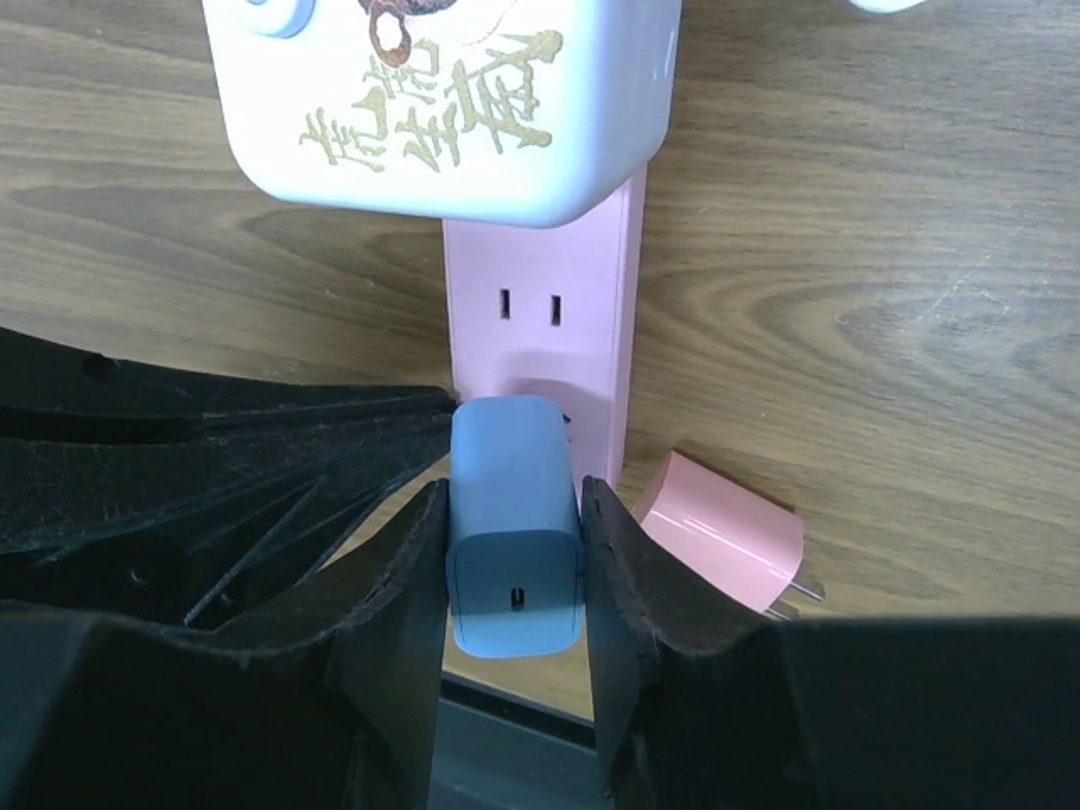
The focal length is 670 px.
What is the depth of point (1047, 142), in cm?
13.4
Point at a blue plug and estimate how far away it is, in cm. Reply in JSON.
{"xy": [515, 556], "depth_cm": 12.6}
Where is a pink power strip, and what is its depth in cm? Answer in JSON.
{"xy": [542, 299], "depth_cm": 15.7}
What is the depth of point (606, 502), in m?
0.127
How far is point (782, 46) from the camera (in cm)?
14.0
